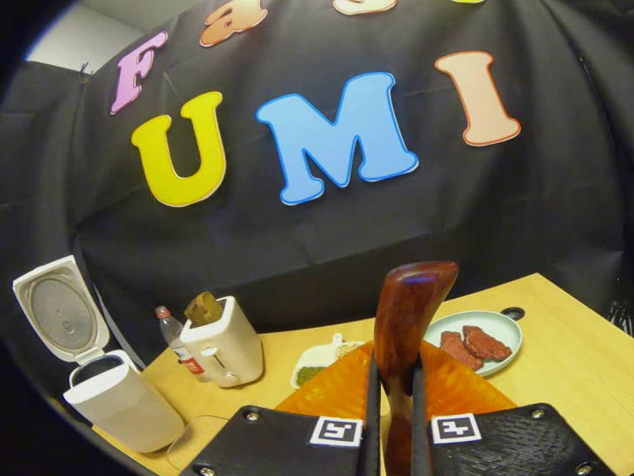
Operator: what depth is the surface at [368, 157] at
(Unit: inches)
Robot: about 24.5 inches
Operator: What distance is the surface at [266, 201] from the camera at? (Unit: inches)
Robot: about 27.1 inches
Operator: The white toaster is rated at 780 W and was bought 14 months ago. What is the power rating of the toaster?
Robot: The toaster is rated at 780 W.
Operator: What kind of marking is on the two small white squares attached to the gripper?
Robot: Black-and-white square marker patterns
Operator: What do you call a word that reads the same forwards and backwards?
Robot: A word that reads the same in both directions is called a palindrome.
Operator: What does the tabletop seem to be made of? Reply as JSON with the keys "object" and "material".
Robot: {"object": "tabletop", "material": "wood"}
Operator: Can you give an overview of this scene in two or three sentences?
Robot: A gripper holding a glossy reddish-brown object is in front of a light wooden table set with food and kitchen items, including a toaster, a bottle and a plate of what looks like meat. An open white appliance with a raised lid stands at the left. Behind the table hangs a black backdrop decorated with large colourful letters.
